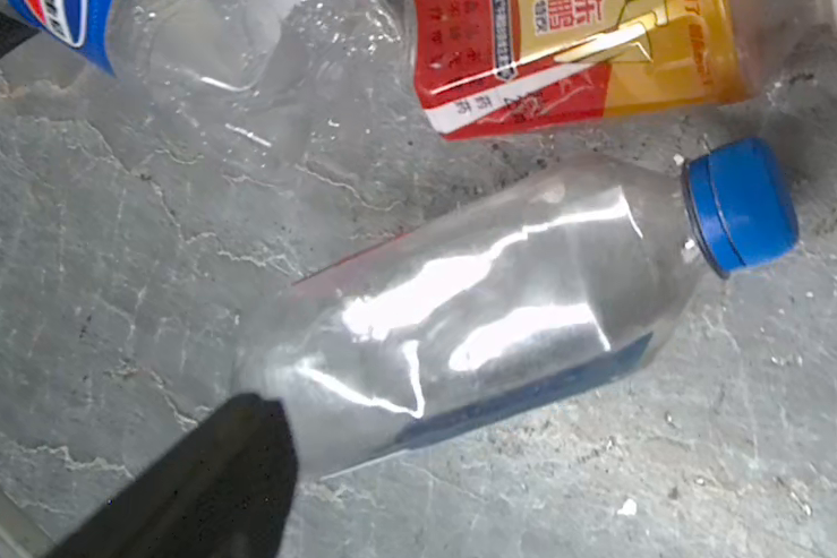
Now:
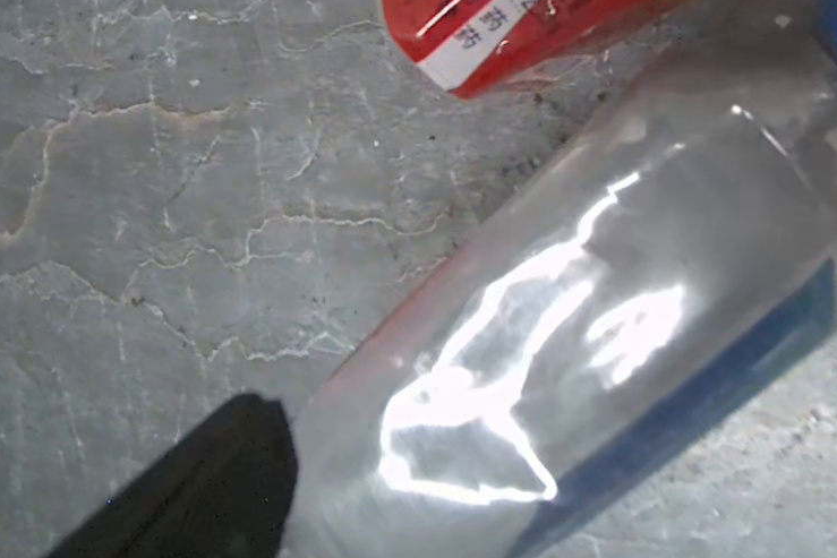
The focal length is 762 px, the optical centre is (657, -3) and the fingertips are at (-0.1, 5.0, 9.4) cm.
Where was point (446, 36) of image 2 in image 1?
[449, 101]
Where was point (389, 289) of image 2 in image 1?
[342, 241]
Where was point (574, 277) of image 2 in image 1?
[479, 280]
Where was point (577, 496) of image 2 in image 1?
[434, 423]
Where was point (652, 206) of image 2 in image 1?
[548, 252]
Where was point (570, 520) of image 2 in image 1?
[425, 435]
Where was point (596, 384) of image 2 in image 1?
[472, 355]
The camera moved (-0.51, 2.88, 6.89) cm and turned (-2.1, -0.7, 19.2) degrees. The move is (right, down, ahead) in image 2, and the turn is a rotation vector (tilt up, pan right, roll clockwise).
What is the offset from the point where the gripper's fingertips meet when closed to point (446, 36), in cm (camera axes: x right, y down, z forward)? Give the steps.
Match in image 1: (449, 101)
Lens distortion: small, but non-square pixels can throw off triangulation
Depth ~ 13.9 cm
Right of the camera = (x - centre x) * depth / focal length = (446 - 657) * 13.9 / 762 = -3.8 cm
Down from the camera = (y - centre y) * depth / focal length = (36 - (-3)) * 13.9 / 762 = 0.7 cm
From the fingertips = (right, down, depth) - fingertips = (-3.8, 0.7, 13.9) - (-0.1, 5.0, 9.4) = (-3.7, -4.3, 4.5) cm
Between the fingers? no
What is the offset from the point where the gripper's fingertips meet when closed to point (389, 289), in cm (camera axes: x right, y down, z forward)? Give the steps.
Match in image 1: (342, 241)
Lens distortion: small, but non-square pixels can throw off triangulation
Depth ~ 20.7 cm
Right of the camera ~ -7.3 cm
Down from the camera ~ 7.4 cm
From the fingertips = (right, down, depth) - fingertips = (-7.3, 7.4, 20.7) - (-0.1, 5.0, 9.4) = (-7.2, 2.4, 11.3) cm
Between the fingers? no
